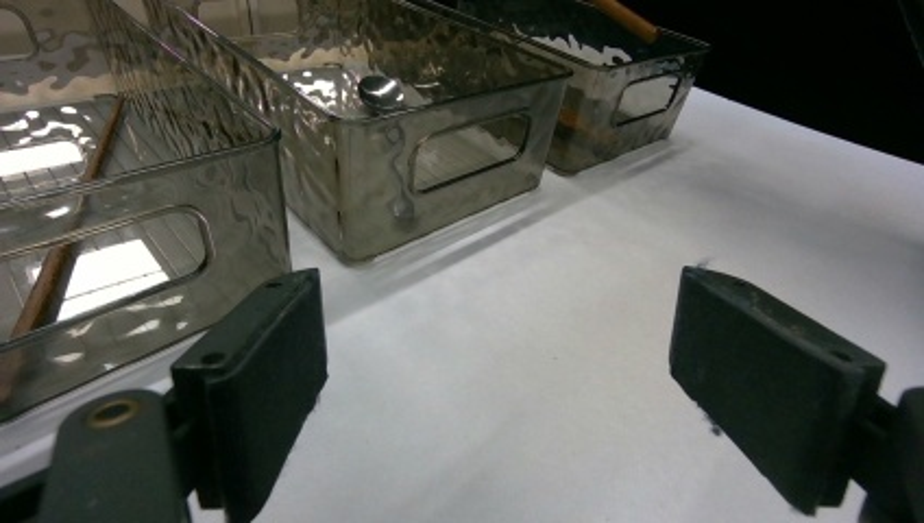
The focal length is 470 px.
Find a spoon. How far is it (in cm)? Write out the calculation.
Pixel: (380, 90)
Edges: (360, 93), (402, 93)
Size in pixels = 402 − 360 = 42 px
Physical size ≈ 3.2 cm
Depth = focal length × physical size ÷ size in pixels = 470 × 3.2 ÷ 42 = 35.8 cm
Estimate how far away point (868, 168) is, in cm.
41.6
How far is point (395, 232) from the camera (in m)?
0.23
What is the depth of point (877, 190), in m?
0.38
